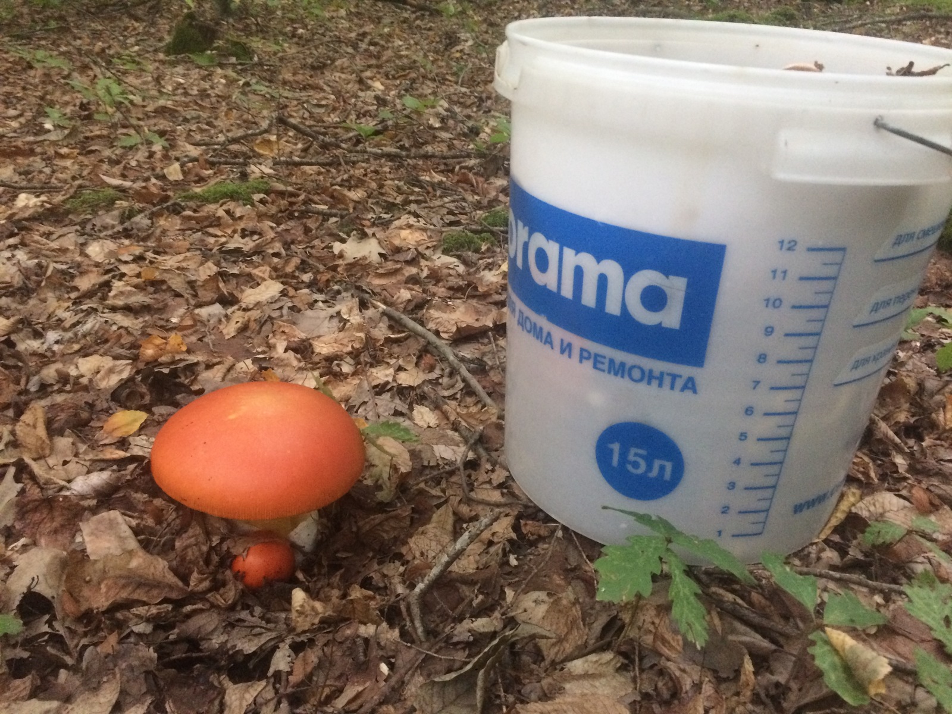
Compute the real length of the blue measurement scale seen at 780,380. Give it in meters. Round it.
0.18 m
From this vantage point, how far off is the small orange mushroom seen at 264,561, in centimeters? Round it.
65 cm
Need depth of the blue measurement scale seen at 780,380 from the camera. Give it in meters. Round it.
0.59 m
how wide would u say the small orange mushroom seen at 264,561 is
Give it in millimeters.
43 mm
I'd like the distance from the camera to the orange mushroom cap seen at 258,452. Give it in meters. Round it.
0.61 m
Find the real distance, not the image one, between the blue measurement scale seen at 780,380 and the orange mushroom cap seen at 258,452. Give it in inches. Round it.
13 in
